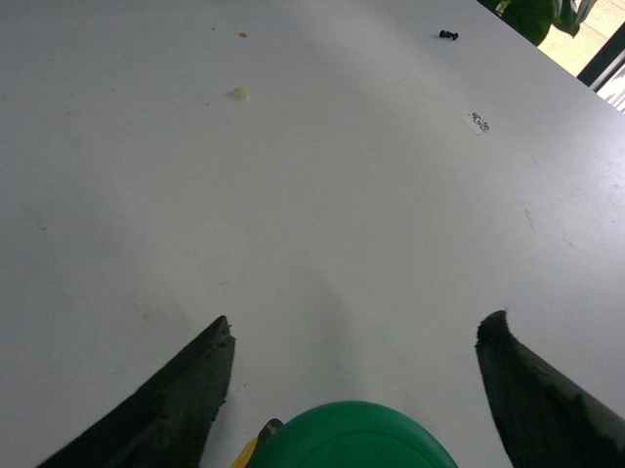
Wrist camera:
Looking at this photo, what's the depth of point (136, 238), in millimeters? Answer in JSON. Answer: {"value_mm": 149}
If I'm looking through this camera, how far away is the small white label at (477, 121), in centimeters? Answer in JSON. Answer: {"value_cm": 26.3}
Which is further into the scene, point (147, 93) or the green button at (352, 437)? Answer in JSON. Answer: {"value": "point (147, 93)"}
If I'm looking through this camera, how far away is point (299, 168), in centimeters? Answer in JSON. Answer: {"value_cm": 19.3}
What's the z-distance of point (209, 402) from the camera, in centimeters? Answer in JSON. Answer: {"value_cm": 8.4}
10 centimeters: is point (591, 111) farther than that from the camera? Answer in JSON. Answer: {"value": true}
